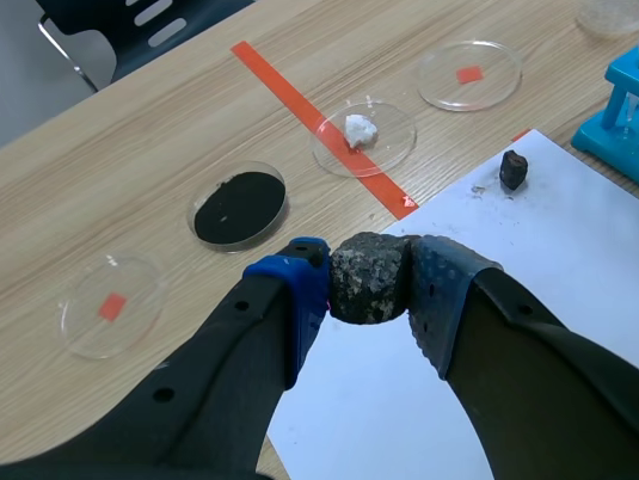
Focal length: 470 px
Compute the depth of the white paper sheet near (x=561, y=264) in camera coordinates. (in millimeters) ~309 millimeters
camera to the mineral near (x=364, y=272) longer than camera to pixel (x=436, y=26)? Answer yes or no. no
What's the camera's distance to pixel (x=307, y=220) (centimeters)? ~38.2 centimeters
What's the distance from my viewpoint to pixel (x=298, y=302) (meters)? ~0.118 meters
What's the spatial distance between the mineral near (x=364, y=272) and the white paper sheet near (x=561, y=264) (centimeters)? ~22.9 centimeters
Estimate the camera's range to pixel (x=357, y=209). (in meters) ~0.375 meters
